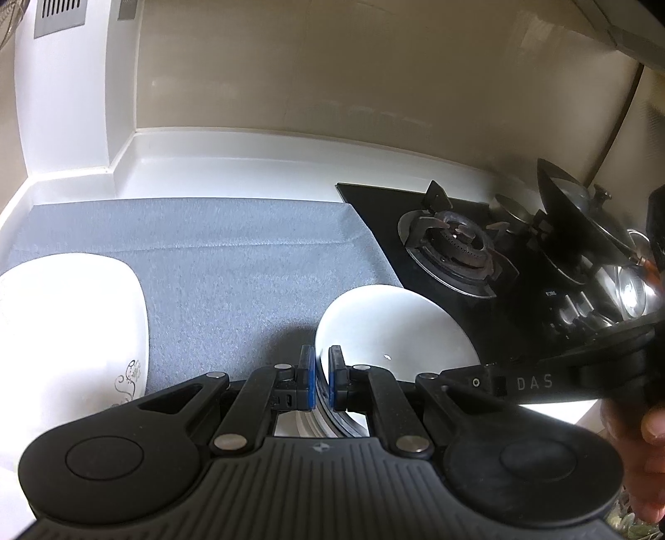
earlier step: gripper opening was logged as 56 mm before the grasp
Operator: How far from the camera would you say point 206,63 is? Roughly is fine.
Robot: Approximately 382 millimeters.
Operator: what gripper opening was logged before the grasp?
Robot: 56 mm
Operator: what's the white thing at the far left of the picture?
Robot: a white plate with rounded corners
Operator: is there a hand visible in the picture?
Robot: yes, part of a hand shows at the right edge.
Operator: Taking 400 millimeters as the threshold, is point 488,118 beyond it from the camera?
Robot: Yes.
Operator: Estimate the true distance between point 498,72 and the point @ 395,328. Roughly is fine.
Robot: Approximately 679 millimeters.
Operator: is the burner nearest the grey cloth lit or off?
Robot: it looks off, with no flame showing.
